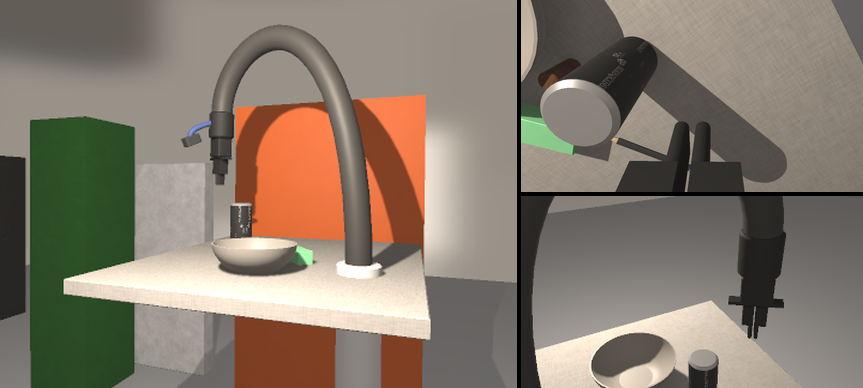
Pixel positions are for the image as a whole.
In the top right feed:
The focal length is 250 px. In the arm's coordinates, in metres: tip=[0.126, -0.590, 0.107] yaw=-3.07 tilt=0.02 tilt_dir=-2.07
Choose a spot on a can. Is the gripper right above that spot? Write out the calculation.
Can: at (599, 93)
Going straight down, the gripper lands at: (704, 44)
Error right in the image ≈ -0.063 m
Error up in the image ≈ 0.002 m
Image right, in the arm's axes = (cos(yaw), sin(yaw)) = (cos(-3.07), sin(-3.07)) = (-0.997, -0.072)
Image up, in the arm's axes = (-sin(yaw), cos(yaw)) = (0.072, -0.997)
Move = error right × image right + error up × image up = -0.063 × (-0.997, -0.072) + 0.002 × (0.072, -0.997) = (0.063, 0.003) m
Goal = tip + move = (0.126, -0.590) + (0.063, 0.003) = (0.189, -0.587) m
Length of the move = √(0.063² + 0.003²) = 0.063 m
Lined up (within 0.02 m)? 0.063 ≥ 0.02, so no
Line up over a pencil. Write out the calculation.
Pencil: at (641, 149)
Going straight down, the gripper lands at: (704, 44)
Error right in the image ≈ -0.083 m
Error up in the image ≈ -0.141 m
Image right, in the arm's axes = (cos(yaw), sin(yaw)) = (cos(-3.07), sin(-3.07)) = (-0.997, -0.072)
Image up, in the arm's axes = (-sin(yaw), cos(yaw)) = (0.072, -0.997)
Move = error right × image right + error up × image up = -0.083 × (-0.997, -0.072) + (-0.141) × (0.072, -0.997) = (0.073, 0.147) m
Goal = tip + move = (0.126, -0.590) + (0.073, 0.147) = (0.199, -0.443) m
Length of the move = √(0.073² + 0.147²) = 0.164 m
Lined up to begin with (within 0.02 m)? 0.164 ≥ 0.02, so no
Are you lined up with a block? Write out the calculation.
Block: at (540, 131)
Going straight down, the gripper lands at: (704, 44)
Error right in the image ≈ -0.190 m
Error up in the image ≈ -0.098 m
Image right, in the arm's axes = (cos(yaw), sin(yaw)) = (cos(-3.07), sin(-3.07)) = (-0.997, -0.072)
Image up, in the arm's axes = (-sin(yaw), cos(yaw)) = (0.072, -0.997)
Move = error right × image right + error up × image up = -0.190 × (-0.997, -0.072) + (-0.098) × (0.072, -0.997) = (0.182, 0.111) m
Goal = tip + move = (0.126, -0.590) + (0.182, 0.111) = (0.308, -0.479) m
Length of the move = √(0.182² + 0.111²) = 0.213 m
Lined up (within 0.02 m)? 0.213 ≥ 0.02, so no
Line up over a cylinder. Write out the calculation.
Cylinder: at (557, 73)
Going straight down, the gripper lands at: (704, 44)
Error right in the image ≈ -0.147 m
Error up in the image ≈ -0.020 m
Image right, in the arm's axes = (cos(yaw), sin(yaw)) = (cos(-3.07), sin(-3.07)) = (-0.997, -0.072)
Image up, in the arm's axes = (-sin(yaw), cos(yaw)) = (0.072, -0.997)
Move = error right × image right + error up × image up = -0.147 × (-0.997, -0.072) + (-0.020) × (0.072, -0.997) = (0.145, 0.031) m
Goal = tip + move = (0.126, -0.590) + (0.145, 0.031) = (0.271, -0.559) m
Length of the move = √(0.145² + 0.031²) = 0.148 m
Lined up to begin with (within 0.02 m)? 0.148 ≥ 0.02, so no
